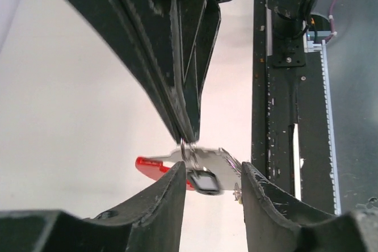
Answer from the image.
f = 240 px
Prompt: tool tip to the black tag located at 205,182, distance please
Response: Around 1.6 cm to the black tag located at 205,182.

